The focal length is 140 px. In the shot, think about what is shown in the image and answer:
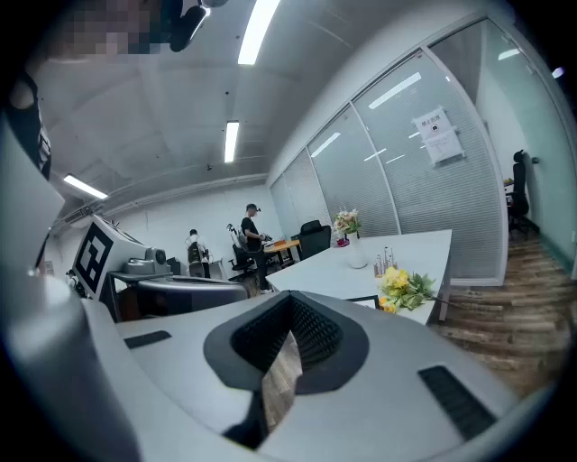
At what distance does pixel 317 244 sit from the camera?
1.932m

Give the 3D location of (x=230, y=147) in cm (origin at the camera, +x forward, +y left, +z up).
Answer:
(247.1, 126.1, 168.2)

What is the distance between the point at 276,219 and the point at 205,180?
2578mm

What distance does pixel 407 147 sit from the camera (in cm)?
98.9

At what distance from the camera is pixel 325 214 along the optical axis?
247.2 centimetres

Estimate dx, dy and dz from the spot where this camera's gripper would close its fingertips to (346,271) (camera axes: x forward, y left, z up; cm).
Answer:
(62.9, -33.1, -19.7)

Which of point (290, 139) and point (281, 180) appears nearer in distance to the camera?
point (290, 139)

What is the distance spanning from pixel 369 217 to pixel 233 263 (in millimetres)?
3575

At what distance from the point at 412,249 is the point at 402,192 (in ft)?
2.939

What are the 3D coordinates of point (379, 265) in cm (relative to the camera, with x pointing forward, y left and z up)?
(54.7, -40.4, -17.3)

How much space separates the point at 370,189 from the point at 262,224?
3468 mm

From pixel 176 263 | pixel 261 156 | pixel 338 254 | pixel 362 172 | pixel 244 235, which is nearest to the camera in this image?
pixel 338 254

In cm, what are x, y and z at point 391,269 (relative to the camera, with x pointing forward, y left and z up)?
(44.5, -39.1, -16.1)

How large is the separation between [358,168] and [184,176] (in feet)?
14.462

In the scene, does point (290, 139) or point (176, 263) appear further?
point (176, 263)

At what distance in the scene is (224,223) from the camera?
12.899 ft

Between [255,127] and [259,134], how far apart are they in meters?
0.296

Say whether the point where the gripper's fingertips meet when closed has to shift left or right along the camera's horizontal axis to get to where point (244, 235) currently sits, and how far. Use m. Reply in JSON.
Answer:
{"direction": "left", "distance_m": 0.888}

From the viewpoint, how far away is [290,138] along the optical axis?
2669 millimetres

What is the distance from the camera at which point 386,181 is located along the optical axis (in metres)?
1.328

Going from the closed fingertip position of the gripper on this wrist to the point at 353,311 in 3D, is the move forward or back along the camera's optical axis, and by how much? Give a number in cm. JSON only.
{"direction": "back", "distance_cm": 4.0}

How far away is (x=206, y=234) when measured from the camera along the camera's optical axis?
12.040 ft

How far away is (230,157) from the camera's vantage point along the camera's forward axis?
2.811m

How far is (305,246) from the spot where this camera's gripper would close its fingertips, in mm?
1955

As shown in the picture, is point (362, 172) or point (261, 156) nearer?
point (362, 172)

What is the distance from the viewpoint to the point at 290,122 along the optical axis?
2.486m

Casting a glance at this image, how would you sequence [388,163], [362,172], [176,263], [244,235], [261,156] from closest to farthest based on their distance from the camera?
1. [388,163]
2. [362,172]
3. [244,235]
4. [176,263]
5. [261,156]
